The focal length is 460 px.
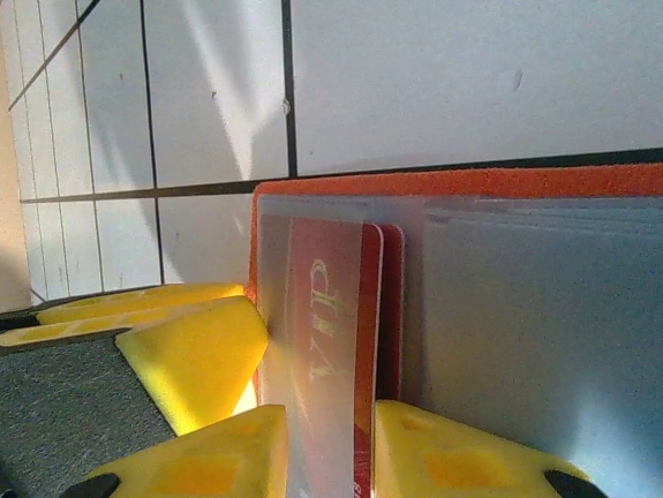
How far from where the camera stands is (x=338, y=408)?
9.9cm

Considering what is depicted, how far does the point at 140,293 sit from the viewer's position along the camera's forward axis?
0.470 ft

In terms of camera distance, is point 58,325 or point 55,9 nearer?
point 58,325

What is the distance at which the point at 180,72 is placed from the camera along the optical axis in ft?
0.551

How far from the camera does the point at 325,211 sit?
10.4cm

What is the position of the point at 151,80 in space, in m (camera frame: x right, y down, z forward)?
(-0.075, -0.071, 0.189)

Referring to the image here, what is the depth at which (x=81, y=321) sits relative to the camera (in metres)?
0.115

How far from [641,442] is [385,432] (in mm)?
36

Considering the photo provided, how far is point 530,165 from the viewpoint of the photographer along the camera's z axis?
0.076m

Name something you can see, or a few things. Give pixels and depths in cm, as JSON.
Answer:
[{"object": "sleeved red card", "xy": [334, 311], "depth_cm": 9.9}]

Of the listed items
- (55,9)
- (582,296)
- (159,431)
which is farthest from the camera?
(55,9)

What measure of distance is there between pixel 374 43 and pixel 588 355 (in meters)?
0.073

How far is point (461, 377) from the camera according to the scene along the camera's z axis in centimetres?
8.3

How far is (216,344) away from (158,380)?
0.68 inches

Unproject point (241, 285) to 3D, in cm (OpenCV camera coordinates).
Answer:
(-2.9, 1.2, 14.4)

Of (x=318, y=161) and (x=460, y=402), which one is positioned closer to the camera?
(x=460, y=402)

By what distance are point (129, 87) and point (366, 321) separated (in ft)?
0.588

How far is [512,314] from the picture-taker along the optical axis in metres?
0.075
